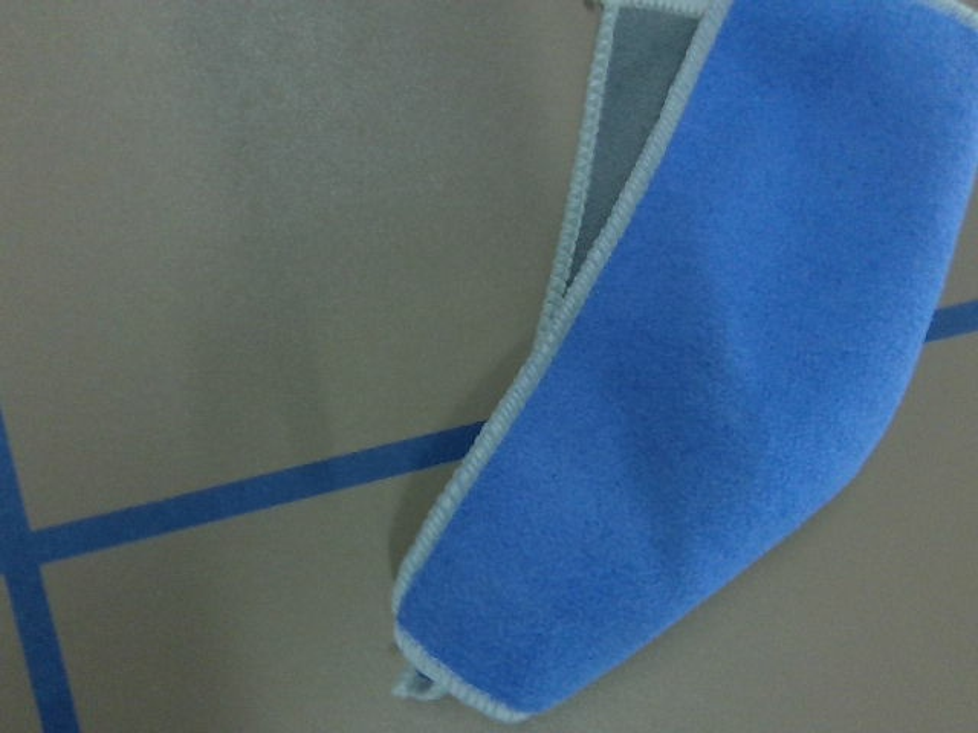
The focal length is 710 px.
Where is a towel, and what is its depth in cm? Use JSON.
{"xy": [772, 182], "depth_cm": 21.6}
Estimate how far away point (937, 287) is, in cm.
21.3
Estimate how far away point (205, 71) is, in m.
0.211
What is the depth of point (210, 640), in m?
0.211
